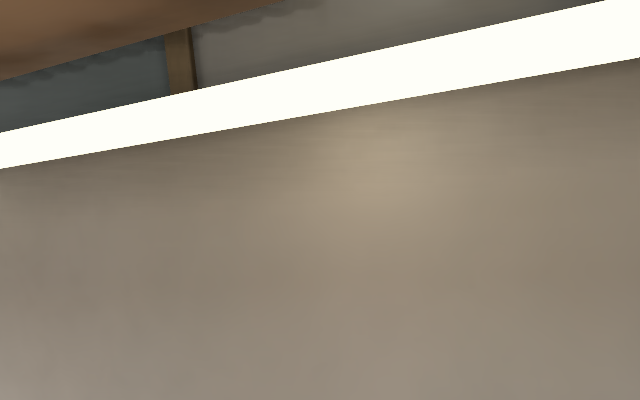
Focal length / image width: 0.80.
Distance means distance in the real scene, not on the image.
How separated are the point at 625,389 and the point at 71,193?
1.019ft

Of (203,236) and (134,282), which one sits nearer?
(203,236)

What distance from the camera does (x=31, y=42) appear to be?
27.3cm

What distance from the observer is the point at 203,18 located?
0.266 m

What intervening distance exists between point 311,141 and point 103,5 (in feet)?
0.369

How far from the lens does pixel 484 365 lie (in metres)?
0.226

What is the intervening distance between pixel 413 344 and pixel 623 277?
0.091 meters

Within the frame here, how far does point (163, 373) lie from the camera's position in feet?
0.996

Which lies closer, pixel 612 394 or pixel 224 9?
pixel 612 394

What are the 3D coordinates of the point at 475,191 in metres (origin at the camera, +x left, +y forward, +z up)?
(-0.067, 0.222, 0.004)

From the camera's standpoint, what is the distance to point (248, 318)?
276mm

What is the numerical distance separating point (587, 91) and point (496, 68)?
0.183 feet

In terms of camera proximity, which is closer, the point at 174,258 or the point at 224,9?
the point at 224,9

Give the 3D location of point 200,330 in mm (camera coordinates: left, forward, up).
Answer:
(67, 290, -73)

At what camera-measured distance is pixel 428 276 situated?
0.766 feet

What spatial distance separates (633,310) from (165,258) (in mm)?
231

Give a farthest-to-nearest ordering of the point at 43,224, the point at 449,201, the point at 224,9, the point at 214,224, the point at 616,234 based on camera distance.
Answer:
the point at 43,224 > the point at 214,224 > the point at 224,9 > the point at 449,201 > the point at 616,234

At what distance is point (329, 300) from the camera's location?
10.04 inches

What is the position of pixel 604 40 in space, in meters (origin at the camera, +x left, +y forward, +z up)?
(-0.086, 0.157, 0.048)

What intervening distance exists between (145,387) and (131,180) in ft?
0.407

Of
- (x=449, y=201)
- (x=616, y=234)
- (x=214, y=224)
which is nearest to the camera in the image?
(x=616, y=234)

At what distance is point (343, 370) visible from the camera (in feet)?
0.836

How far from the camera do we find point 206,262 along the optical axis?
28.4 cm
